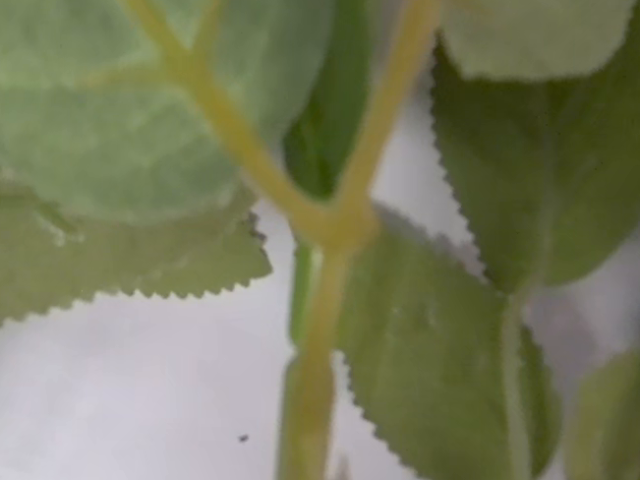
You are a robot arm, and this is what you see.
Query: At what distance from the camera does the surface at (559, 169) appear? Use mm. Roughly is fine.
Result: Approximately 95 millimetres
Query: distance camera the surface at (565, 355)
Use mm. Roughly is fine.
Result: Approximately 114 millimetres
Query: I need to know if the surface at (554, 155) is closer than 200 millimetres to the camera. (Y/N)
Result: Y
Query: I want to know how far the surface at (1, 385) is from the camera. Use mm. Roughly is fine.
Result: Approximately 102 millimetres
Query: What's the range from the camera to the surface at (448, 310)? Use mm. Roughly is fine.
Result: Approximately 102 millimetres
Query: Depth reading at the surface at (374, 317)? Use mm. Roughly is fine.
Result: Approximately 101 millimetres
